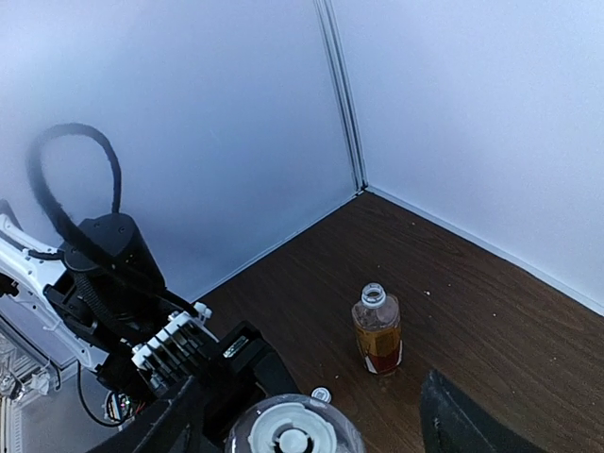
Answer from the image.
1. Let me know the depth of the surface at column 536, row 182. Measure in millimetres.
472 mm
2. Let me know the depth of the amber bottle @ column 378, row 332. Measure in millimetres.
403 mm
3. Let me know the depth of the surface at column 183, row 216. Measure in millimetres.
676 mm
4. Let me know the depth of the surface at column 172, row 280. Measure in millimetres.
716 mm
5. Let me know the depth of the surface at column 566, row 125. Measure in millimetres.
375 mm
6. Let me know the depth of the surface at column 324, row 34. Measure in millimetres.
692 mm
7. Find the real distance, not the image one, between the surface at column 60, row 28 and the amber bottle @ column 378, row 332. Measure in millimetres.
725 mm
